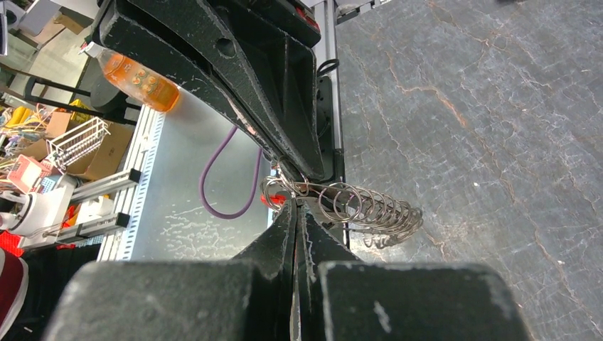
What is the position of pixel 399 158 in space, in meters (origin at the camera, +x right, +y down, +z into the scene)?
(0.135, -0.018, 0.416)

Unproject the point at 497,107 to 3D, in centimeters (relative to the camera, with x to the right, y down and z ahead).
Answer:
(24.4, -7.9, 37.7)

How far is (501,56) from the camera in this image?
40.0cm

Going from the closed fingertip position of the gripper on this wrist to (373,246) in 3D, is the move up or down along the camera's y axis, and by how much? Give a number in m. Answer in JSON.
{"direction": "down", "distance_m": 0.078}

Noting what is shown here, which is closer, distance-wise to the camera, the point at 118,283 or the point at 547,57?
the point at 118,283

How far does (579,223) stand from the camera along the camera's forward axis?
295 millimetres

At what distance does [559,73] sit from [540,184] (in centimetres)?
14.1

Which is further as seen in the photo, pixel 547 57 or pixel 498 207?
pixel 547 57

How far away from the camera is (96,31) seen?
0.137 metres

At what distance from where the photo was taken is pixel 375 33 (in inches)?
20.85

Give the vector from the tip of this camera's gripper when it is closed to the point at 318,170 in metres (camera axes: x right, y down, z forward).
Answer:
(0.012, -0.017, 0.016)

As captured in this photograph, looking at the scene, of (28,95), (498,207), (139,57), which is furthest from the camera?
(28,95)

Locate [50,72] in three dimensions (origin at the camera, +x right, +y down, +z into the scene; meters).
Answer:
(-3.291, -1.302, 4.012)

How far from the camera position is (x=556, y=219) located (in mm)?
305

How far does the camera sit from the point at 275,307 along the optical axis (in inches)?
2.02

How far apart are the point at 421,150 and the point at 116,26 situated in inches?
14.39

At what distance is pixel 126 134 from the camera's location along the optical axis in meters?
2.489

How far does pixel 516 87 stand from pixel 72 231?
35.98 inches

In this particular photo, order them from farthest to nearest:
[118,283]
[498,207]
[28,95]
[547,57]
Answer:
[28,95]
[547,57]
[498,207]
[118,283]

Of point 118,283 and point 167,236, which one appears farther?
point 167,236

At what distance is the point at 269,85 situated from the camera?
163 mm

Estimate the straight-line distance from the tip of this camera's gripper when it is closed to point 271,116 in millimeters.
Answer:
46

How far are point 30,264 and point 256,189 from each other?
75.0 cm

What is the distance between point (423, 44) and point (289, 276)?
50.0 cm

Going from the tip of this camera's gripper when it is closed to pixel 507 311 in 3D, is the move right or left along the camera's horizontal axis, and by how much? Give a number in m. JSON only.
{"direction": "right", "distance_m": 0.022}

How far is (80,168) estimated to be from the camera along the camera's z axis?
2.412 meters

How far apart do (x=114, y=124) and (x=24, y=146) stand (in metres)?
0.761
